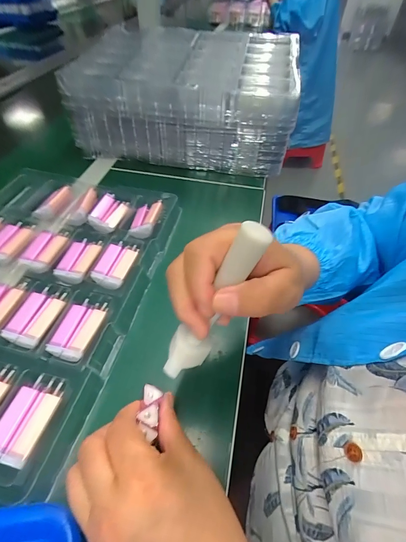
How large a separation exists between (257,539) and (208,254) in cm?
33.9

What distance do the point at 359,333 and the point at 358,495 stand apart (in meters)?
0.117

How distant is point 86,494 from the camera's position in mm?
179

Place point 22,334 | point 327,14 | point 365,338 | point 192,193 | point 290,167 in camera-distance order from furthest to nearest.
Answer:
point 290,167
point 327,14
point 192,193
point 22,334
point 365,338

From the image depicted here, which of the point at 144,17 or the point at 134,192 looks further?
the point at 144,17

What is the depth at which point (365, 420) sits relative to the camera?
0.217 m

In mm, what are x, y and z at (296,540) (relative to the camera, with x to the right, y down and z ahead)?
(86, 248, 267)

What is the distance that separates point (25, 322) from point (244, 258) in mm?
276

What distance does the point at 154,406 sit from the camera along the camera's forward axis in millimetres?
220

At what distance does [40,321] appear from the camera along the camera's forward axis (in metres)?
0.322

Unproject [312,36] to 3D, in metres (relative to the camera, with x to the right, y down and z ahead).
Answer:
(0.583, -1.249, 1.546)

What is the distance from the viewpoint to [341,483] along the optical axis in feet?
0.691

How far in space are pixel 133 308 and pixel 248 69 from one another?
48.7cm

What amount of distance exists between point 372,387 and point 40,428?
0.912 ft

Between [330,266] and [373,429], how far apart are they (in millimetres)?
132

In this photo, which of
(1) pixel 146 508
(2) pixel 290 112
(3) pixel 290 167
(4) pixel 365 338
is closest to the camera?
(1) pixel 146 508

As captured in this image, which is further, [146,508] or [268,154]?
[268,154]

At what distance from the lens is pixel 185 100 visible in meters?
0.479

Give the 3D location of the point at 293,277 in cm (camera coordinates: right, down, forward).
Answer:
(6.2, 0.5, 19.7)

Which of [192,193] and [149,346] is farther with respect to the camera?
[192,193]

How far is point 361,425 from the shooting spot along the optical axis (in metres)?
0.217

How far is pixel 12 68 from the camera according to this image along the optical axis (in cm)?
191.5

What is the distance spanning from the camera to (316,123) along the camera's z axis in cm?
201.3
